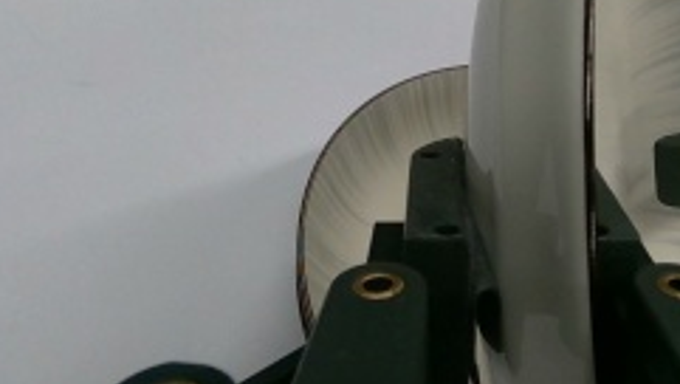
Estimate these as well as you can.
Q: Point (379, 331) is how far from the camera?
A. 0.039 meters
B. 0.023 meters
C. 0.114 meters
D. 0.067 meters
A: D
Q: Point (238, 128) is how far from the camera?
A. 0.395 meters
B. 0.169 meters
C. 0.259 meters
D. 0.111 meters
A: C
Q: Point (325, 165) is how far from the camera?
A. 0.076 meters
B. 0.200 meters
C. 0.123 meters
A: B
